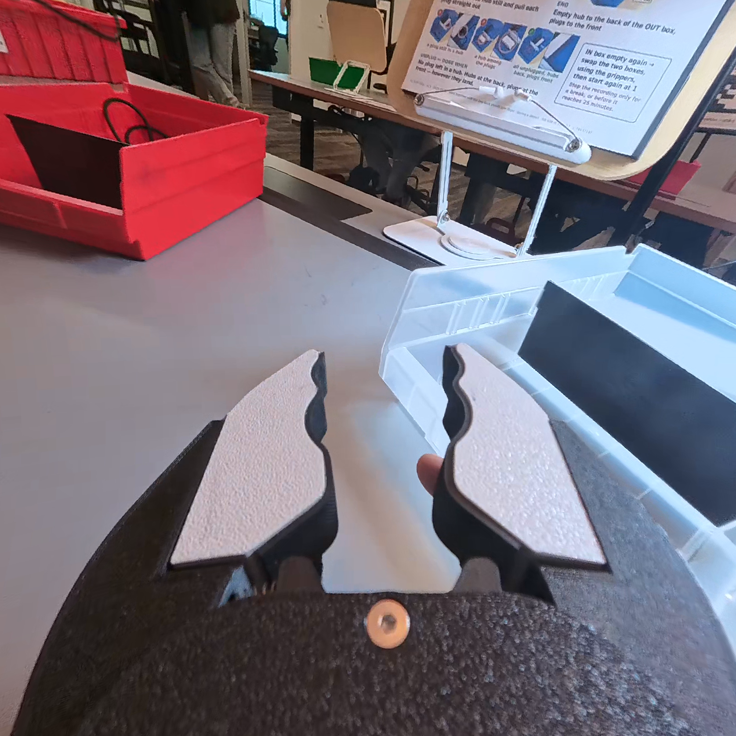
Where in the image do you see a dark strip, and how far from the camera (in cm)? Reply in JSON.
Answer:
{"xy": [331, 208], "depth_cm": 57.4}

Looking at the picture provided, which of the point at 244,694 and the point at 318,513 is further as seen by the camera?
the point at 318,513

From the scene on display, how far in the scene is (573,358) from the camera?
273 mm

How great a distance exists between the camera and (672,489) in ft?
0.76

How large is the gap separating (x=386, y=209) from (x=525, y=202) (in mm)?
2669

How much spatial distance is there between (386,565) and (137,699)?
157mm

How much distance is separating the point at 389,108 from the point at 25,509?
6.684 feet

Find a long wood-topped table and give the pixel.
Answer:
[492,147]

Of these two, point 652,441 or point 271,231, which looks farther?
point 271,231

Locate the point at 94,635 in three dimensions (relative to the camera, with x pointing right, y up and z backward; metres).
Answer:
(-0.040, -0.039, -0.053)

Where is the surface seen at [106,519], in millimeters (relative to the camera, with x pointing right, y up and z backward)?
(-130, -76, -185)

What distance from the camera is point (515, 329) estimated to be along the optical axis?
0.974 feet

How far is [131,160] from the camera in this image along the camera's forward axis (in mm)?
313

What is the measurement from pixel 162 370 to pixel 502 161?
1687 millimetres

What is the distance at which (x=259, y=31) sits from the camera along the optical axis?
191.35 inches

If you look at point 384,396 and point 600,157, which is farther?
point 600,157

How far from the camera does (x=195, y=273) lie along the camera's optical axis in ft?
1.22

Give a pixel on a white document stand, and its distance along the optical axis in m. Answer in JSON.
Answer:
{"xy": [469, 236], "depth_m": 0.562}

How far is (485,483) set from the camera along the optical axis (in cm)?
7.3

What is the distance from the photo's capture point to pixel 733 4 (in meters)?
0.28

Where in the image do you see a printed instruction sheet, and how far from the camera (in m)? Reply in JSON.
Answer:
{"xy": [574, 45], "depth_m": 0.347}
